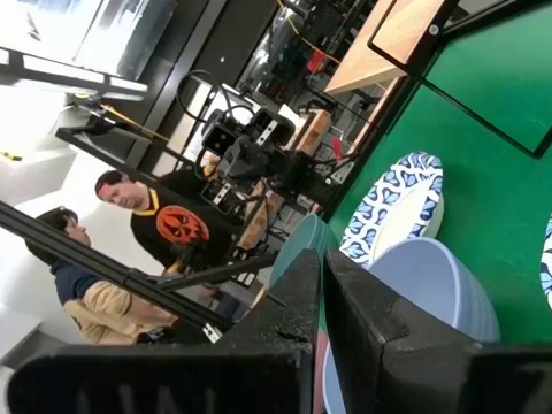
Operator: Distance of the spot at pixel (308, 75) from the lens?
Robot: 13.1 feet
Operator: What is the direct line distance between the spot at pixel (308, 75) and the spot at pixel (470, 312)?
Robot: 13.3 feet
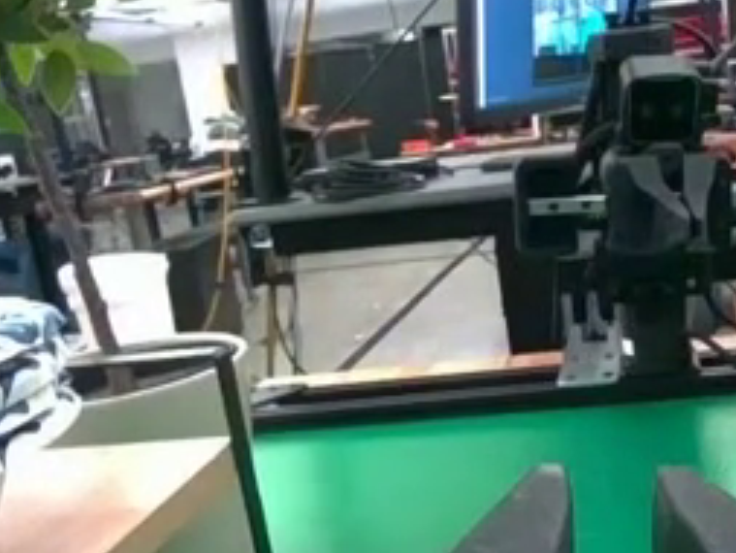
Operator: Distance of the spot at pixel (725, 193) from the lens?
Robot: 1.9 feet
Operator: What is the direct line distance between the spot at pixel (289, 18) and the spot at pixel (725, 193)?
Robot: 3.2 feet
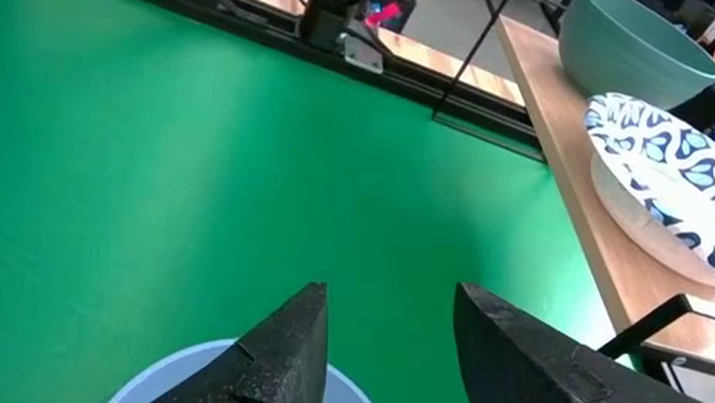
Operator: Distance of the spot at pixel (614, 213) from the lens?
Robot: 1.0 feet
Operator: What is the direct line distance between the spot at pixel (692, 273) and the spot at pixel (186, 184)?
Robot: 1.2 feet
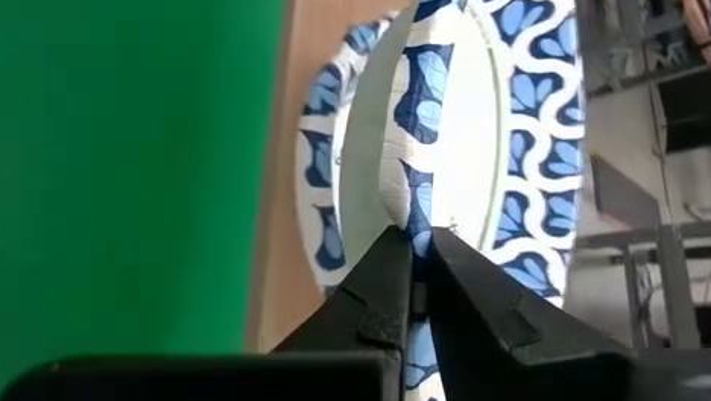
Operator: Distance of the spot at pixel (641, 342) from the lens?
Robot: 8.0 feet
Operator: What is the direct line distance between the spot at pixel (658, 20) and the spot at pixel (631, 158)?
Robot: 4.2 feet
